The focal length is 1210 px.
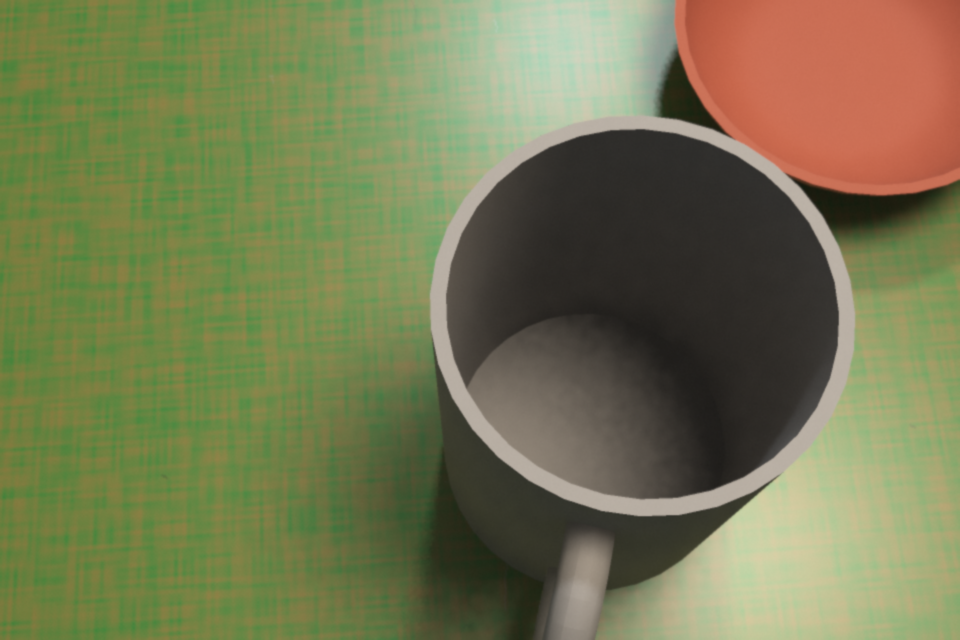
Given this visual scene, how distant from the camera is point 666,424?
0.335 meters

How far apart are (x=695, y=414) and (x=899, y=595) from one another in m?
0.072

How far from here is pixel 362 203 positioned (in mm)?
360

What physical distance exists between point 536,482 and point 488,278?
2.96 inches

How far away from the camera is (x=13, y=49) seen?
1.237 feet

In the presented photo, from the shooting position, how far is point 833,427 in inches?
13.33

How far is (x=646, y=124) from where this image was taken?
0.241 m

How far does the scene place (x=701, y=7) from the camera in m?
0.363

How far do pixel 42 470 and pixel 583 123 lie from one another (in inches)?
7.36

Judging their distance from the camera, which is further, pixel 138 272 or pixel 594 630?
pixel 138 272

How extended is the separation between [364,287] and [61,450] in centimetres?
9.5

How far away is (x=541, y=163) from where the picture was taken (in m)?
0.244

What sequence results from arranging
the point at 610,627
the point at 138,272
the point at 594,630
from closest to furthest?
1. the point at 594,630
2. the point at 610,627
3. the point at 138,272

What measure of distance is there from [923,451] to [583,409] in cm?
9.5

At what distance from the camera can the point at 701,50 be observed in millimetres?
360

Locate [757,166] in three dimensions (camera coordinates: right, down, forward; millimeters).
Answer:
(54, -30, 238)

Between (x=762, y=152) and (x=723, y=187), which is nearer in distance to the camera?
(x=723, y=187)

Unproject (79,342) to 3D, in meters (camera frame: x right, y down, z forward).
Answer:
(-0.114, 0.006, 0.346)

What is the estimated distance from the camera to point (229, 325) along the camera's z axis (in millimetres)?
348

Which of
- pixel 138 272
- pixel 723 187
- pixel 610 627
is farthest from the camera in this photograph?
pixel 138 272

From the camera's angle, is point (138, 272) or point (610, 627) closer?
point (610, 627)

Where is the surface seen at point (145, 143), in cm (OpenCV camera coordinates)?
(-10.1, -5.3, 36.7)

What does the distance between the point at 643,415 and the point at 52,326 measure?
17.0cm
